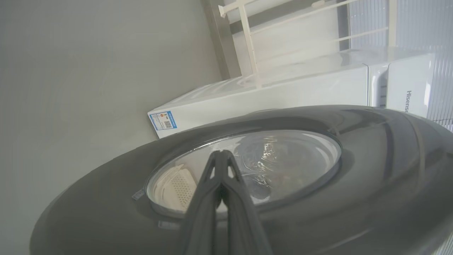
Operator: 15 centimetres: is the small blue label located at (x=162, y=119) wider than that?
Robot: No
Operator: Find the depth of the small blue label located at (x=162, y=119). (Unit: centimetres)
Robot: 63.2 centimetres
